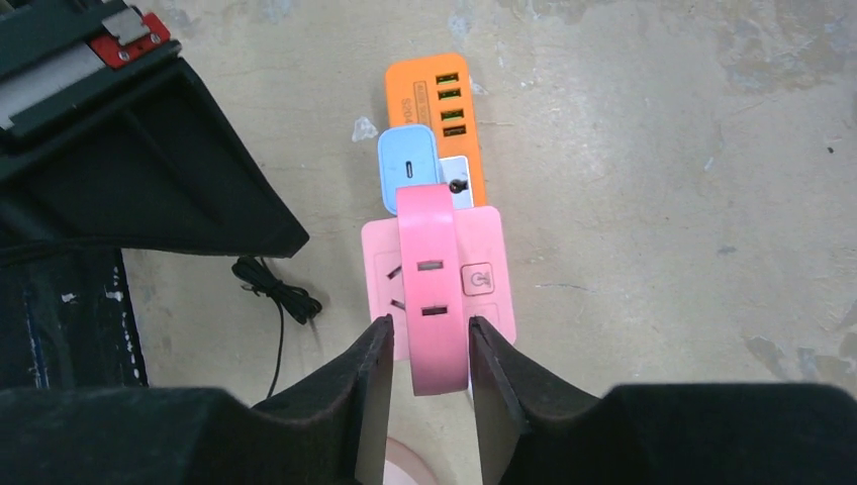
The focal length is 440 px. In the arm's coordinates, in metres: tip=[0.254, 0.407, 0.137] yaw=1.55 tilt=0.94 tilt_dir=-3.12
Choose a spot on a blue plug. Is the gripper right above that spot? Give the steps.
Blue plug: at (408, 164)
Where the gripper would land: (431, 326)
Gap right in the picture ≈ -0.015 m
Gap up in the picture ≈ 0.073 m
Picture right, in the arm's axes = (cos(yaw), sin(yaw)) = (cos(1.55), sin(1.55)) = (0.021, 1.000)
Picture up, in the arm's axes = (-sin(yaw), cos(yaw)) = (-1.000, 0.021)
Move = gap right × picture right + gap up × picture up = -0.015 × (0.021, 1.000) + 0.073 × (-1.000, 0.021) = (-0.073, -0.013) m
Target = tip + move = (0.254, 0.407) + (-0.073, -0.013) = (0.181, 0.394) m
Length of the move = √((-0.073)² + (-0.013)²) = 0.074 m
Lined up (within 0.02 m)? 0.074 ≥ 0.02, so no
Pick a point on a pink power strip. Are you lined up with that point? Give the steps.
Pink power strip: at (483, 290)
Where the gripper would land: (431, 326)
Gap right in the picture ≈ 0.018 m
Gap up in the picture ≈ 0.012 m
Picture right, in the arm's axes = (cos(yaw), sin(yaw)) = (cos(1.55), sin(1.55)) = (0.021, 1.000)
Picture up, in the arm's axes = (-sin(yaw), cos(yaw)) = (-1.000, 0.021)
Move = gap right × picture right + gap up × picture up = 0.018 × (0.021, 1.000) + 0.012 × (-1.000, 0.021) = (-0.012, 0.018) m
Target = tip + move = (0.254, 0.407) + (-0.012, 0.018) = (0.242, 0.425) m
Length of the move = √((-0.012)² + 0.018²) = 0.022 m
Lined up (within 0.02 m)? 0.022 ≥ 0.02, so no
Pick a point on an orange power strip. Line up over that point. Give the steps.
Orange power strip: at (430, 96)
Where the gripper would land: (431, 326)
Gap right in the picture ≈ -0.008 m
Gap up in the picture ≈ 0.125 m
Picture right, in the arm's axes = (cos(yaw), sin(yaw)) = (cos(1.55), sin(1.55)) = (0.021, 1.000)
Picture up, in the arm's axes = (-sin(yaw), cos(yaw)) = (-1.000, 0.021)
Move = gap right × picture right + gap up × picture up = -0.008 × (0.021, 1.000) + 0.125 × (-1.000, 0.021) = (-0.125, -0.005) m
Target = tip + move = (0.254, 0.407) + (-0.125, -0.005) = (0.129, 0.402) m
Length of the move = √((-0.125)² + (-0.005)²) = 0.125 m
Lined up to begin with (within 0.02 m)? 0.125 ≥ 0.02, so no
